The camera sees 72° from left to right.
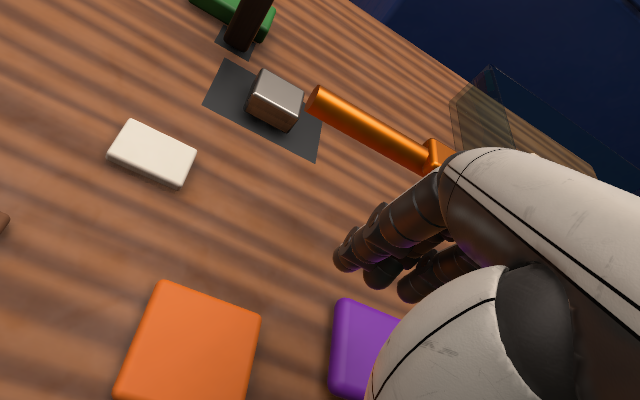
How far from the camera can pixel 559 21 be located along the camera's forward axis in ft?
3.16

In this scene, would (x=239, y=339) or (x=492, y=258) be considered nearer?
(x=492, y=258)

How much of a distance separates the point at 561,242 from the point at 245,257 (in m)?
0.28

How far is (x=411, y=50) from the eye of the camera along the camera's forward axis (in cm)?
76.4

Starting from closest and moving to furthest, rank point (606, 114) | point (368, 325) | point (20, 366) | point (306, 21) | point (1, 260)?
point (20, 366) < point (1, 260) < point (368, 325) < point (306, 21) < point (606, 114)

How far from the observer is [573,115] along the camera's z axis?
3.720ft

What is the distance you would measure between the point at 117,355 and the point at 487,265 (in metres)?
0.23

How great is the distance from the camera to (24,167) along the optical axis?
0.978ft

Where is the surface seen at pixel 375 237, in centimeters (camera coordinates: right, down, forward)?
(2.8, 1.9, 22.1)

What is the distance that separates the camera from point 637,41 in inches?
38.44

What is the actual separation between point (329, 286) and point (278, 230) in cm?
6.6

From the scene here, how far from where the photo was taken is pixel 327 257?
1.309ft

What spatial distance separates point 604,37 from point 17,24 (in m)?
1.10

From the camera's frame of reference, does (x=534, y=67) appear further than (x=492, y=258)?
Yes

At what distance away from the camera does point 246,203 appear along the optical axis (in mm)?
383

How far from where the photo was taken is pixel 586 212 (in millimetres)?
96

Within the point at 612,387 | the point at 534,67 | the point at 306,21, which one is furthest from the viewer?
the point at 534,67

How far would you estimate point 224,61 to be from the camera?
0.47m

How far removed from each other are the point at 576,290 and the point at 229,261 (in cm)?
28.5

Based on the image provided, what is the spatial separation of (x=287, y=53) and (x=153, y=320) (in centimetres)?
38.2

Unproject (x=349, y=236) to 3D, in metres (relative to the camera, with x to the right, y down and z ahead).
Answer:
(0.018, 0.022, 0.260)

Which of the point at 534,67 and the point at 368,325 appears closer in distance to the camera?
the point at 368,325

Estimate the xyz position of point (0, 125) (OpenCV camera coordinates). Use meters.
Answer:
(-0.223, -0.052, 0.305)
